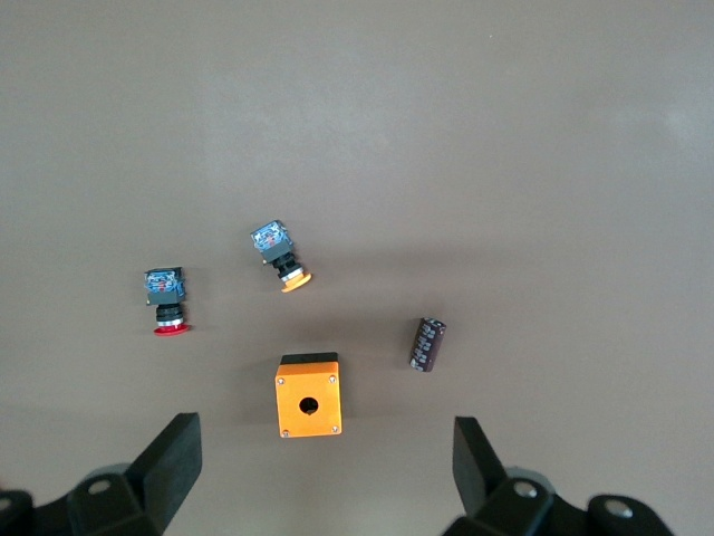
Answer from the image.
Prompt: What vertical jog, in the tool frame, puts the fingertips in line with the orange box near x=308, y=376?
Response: 9.9 cm down

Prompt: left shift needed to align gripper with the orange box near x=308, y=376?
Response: Yep

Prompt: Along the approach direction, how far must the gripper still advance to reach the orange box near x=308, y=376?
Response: 31.7 cm

